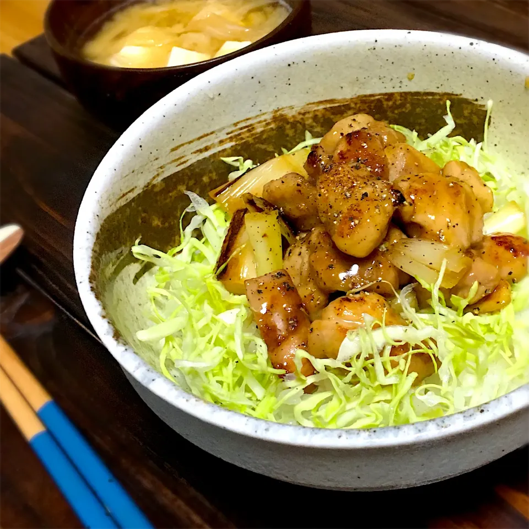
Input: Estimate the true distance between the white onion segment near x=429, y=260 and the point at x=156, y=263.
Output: 12.3 centimeters.
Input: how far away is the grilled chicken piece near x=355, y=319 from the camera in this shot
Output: 31.0 centimeters.
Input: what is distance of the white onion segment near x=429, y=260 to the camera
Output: 32.4 centimeters.
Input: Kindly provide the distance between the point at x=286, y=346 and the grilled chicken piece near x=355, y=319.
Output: 3.1 centimeters.
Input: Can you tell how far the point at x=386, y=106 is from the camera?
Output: 40.3 centimeters.
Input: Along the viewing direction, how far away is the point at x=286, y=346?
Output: 32.3 centimeters.
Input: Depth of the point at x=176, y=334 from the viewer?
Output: 35.0 centimeters.
